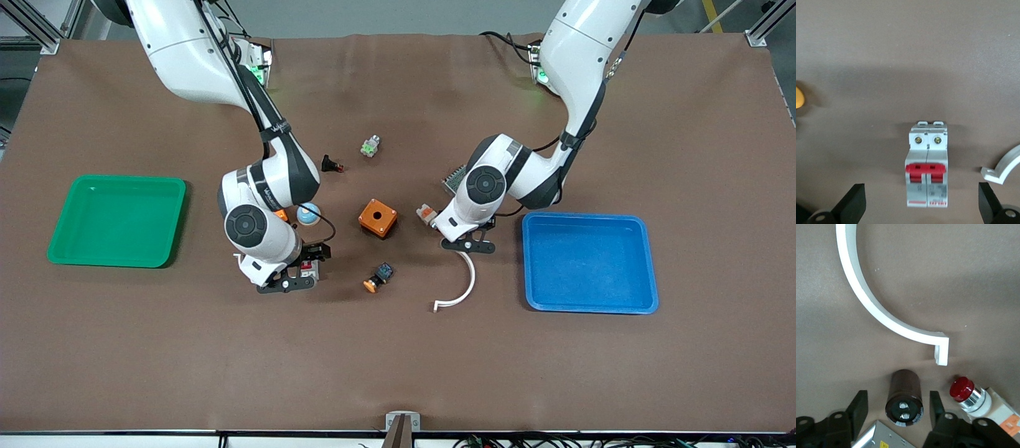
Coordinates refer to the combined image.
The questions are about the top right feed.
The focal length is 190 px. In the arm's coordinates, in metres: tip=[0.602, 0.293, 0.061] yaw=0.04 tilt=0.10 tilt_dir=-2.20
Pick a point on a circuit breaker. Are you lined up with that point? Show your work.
Circuit breaker: pixel (926, 166)
Spot straight below the gripper: (921, 186)
Gap right in the picture ≈ 0.005 m
Gap up in the picture ≈ 0.022 m
Picture right, in the arm's axes = (cos(yaw), sin(yaw)) = (cos(0.04), sin(0.04)) = (0.999, 0.040)
Picture up, in the arm's axes = (-sin(yaw), cos(yaw)) = (-0.040, 0.999)
Move = gap right × picture right + gap up × picture up = 0.005 × (0.999, 0.040) + 0.022 × (-0.040, 0.999) = (0.004, 0.022) m
Target = tip + move = (0.602, 0.293) + (0.004, 0.022) = (0.606, 0.315) m
Length of the move = √(0.004² + 0.022²) = 0.022 m
Lined up (within 0.02 m)? 0.022 ≥ 0.02, so no
